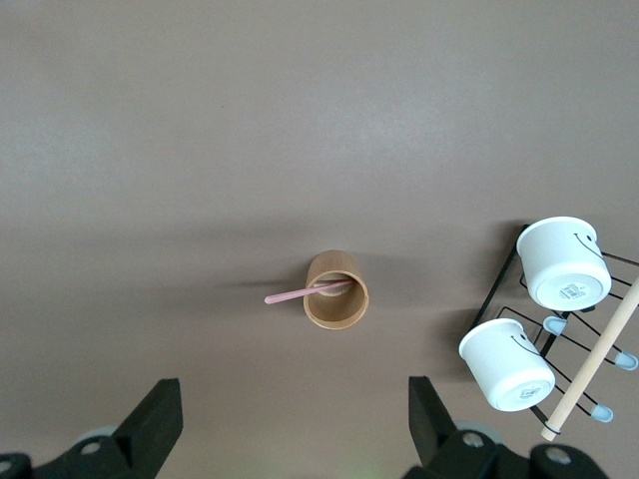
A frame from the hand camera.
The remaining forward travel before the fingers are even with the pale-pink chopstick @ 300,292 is thirteen inches.
